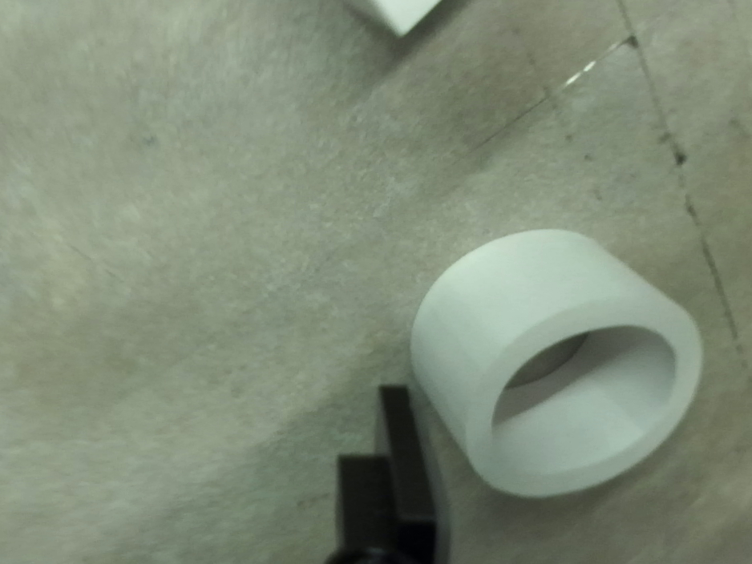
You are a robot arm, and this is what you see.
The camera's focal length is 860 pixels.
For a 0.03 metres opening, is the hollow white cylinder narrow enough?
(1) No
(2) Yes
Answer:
1
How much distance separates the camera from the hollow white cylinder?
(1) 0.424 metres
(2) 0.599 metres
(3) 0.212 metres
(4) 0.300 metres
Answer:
3
